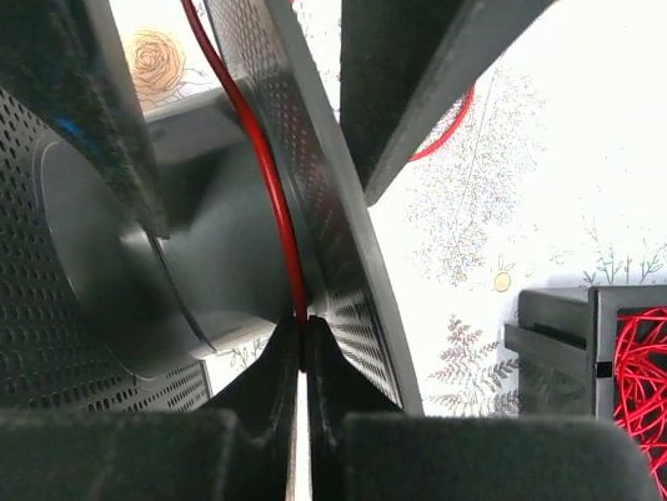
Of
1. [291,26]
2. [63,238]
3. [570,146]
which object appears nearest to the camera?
[291,26]

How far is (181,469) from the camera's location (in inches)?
1.23

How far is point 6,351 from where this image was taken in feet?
0.308

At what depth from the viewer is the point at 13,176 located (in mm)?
116

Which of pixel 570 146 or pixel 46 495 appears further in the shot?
pixel 570 146

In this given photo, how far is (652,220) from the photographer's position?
29.9 centimetres

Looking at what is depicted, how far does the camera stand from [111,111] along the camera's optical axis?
0.213ft

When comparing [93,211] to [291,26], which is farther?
[93,211]

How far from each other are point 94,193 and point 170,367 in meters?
0.058

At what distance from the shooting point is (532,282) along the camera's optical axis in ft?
0.946

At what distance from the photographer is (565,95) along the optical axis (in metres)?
0.289

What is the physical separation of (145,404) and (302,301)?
63 millimetres

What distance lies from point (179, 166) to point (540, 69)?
23.5 centimetres

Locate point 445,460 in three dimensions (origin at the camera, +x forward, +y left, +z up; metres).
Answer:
(0.032, -0.007, -0.014)

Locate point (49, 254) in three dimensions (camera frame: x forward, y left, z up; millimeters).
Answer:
(122, 73, -1)

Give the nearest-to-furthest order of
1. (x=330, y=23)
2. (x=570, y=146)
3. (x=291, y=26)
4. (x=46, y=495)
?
(x=46, y=495)
(x=291, y=26)
(x=330, y=23)
(x=570, y=146)

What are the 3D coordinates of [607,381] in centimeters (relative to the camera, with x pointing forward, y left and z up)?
(20.8, -11.4, -5.5)

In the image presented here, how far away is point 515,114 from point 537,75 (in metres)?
0.026

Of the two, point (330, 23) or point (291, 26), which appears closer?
point (291, 26)

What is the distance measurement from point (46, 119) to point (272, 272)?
81 mm

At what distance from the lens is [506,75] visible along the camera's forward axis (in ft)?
0.930

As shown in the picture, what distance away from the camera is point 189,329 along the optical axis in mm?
140

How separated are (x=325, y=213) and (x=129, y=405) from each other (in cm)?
8.8
